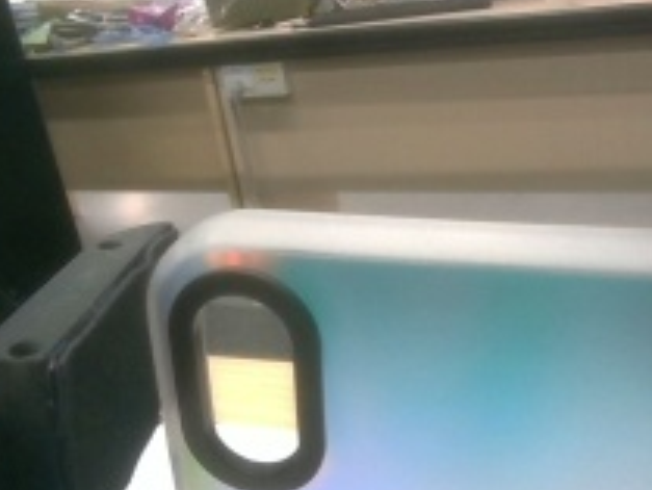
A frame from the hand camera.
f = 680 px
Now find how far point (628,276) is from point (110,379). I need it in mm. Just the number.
61
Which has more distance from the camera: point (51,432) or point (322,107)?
point (322,107)
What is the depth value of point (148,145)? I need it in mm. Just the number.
1879
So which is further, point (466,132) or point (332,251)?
point (466,132)
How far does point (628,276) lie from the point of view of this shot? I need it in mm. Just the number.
71
